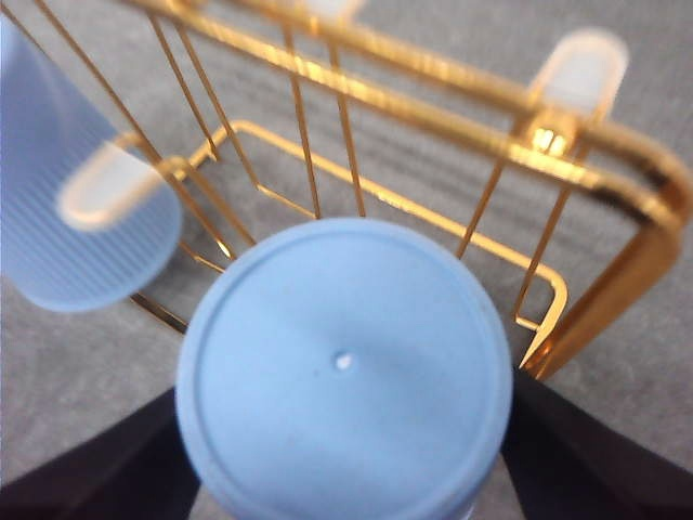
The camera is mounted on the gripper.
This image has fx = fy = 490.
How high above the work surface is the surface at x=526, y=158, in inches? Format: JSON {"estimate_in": 6.9}
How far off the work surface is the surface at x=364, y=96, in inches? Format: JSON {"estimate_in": 6.8}
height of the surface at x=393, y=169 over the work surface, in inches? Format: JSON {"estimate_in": 0.0}
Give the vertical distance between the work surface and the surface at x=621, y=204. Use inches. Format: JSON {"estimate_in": 6.7}
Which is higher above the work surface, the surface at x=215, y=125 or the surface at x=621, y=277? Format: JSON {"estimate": "surface at x=621, y=277"}
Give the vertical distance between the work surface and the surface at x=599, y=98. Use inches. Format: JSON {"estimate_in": 5.9}
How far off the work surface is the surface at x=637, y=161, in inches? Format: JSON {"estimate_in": 6.6}
